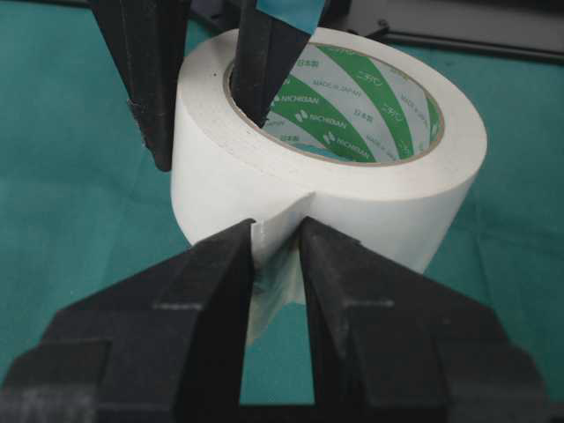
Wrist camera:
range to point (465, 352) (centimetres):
8
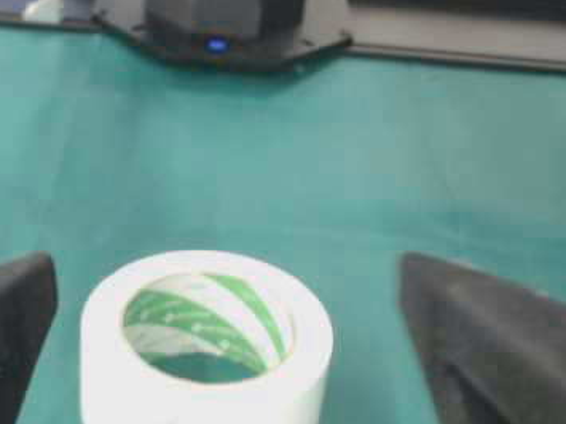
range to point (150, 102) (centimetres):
71
